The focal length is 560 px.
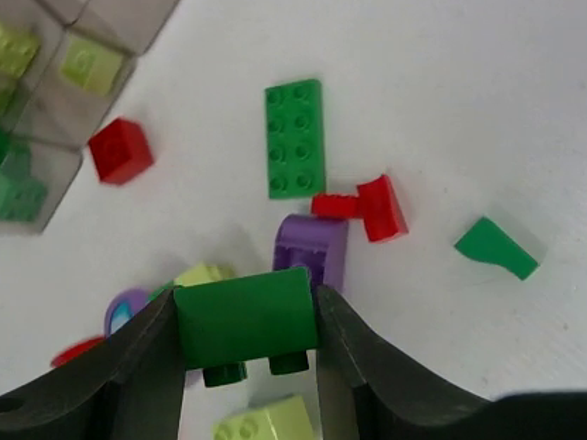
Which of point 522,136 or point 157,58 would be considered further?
point 157,58

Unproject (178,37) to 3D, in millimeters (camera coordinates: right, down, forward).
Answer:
(-74, -117, 355)

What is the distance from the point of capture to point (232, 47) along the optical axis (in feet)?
1.10

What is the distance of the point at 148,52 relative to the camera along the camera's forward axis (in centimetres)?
36.6

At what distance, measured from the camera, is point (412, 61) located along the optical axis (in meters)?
0.28

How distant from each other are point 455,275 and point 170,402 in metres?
0.19

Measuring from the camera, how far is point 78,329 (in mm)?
384

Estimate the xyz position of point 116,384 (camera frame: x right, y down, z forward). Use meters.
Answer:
(-0.026, 0.025, 0.082)

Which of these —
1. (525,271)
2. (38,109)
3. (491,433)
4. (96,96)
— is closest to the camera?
(491,433)

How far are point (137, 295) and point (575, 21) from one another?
0.26 m

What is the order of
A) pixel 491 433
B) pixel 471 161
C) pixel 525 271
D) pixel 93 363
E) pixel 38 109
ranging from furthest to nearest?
pixel 38 109
pixel 471 161
pixel 525 271
pixel 93 363
pixel 491 433

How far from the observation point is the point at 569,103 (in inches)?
9.91

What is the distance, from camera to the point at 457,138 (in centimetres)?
27.3

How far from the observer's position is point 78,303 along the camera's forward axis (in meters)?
0.39

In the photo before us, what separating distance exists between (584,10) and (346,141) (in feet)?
0.40

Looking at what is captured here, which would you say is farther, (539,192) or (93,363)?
(539,192)

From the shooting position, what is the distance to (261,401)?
0.32 metres

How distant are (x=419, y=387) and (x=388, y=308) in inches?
8.17

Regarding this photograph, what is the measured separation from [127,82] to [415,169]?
208 mm

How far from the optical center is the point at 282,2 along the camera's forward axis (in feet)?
1.05

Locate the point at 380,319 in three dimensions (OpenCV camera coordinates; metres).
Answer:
(0.044, 0.051, 0.286)

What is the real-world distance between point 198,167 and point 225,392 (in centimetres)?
13.7
